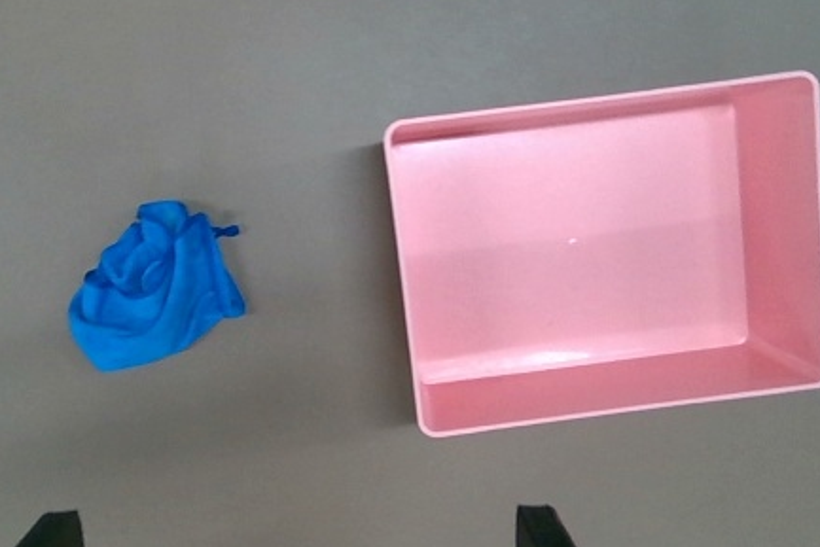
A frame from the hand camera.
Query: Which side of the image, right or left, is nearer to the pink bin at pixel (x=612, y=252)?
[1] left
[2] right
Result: [2]
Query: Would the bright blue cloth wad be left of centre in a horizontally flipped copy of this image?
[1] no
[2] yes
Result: [1]
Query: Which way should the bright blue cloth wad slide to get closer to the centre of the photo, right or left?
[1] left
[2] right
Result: [2]
